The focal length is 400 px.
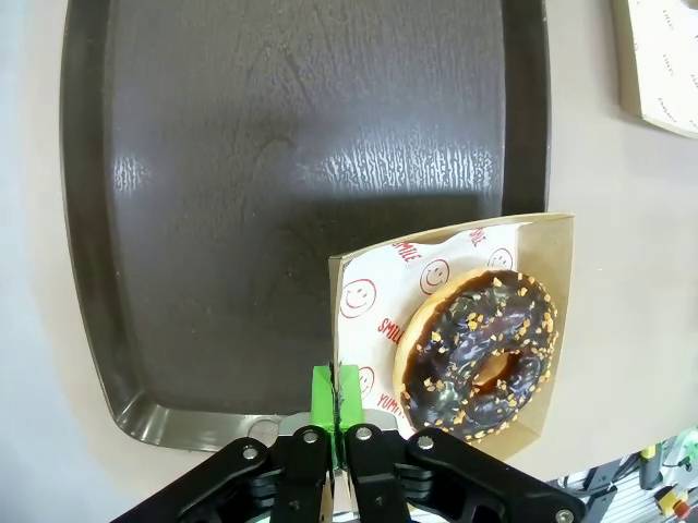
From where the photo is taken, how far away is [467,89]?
21.1 cm

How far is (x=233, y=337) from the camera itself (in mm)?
247

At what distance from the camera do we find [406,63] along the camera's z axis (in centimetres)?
20.6

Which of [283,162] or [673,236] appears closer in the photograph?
[283,162]

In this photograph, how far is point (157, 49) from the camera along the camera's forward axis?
0.193 m

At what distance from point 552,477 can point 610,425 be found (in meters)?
0.077

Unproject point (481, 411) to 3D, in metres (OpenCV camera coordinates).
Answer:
(0.063, 0.068, 0.171)

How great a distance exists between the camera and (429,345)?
0.159m

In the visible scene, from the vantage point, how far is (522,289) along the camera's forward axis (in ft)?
0.538

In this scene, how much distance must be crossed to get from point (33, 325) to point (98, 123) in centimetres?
16.9

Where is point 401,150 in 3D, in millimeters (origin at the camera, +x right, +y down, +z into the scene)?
(31, -67, 220)

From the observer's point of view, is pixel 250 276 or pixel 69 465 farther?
pixel 69 465

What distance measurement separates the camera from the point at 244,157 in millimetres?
216

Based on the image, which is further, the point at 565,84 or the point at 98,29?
the point at 565,84

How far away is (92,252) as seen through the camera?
21.5 cm

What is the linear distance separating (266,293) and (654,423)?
0.423 meters

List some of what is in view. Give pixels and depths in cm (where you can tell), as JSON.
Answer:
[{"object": "box", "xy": [558, 262]}, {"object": "tray", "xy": [273, 163], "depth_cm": 21.8}]

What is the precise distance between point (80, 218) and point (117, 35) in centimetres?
11.8
